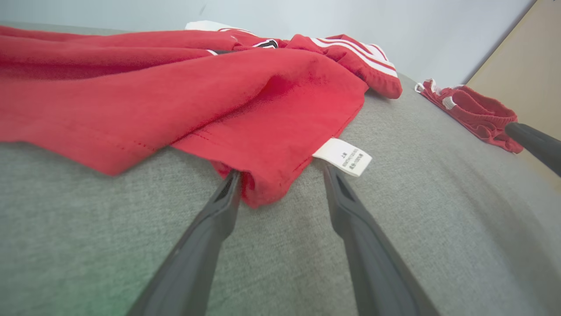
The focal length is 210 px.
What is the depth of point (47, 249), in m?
0.069
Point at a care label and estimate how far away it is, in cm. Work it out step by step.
Location: (342, 156)
Endpoints: (322, 145), (366, 167)
Apparent size = √((366 - 322)² + (167 - 145)²) = 49 px
True size ≈ 3.2 cm
Distance from the camera = focal length · true size / apparent size = 210 · 3.2 / 49 = 13.7 cm
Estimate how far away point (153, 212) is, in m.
0.091
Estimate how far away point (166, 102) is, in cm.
11.3
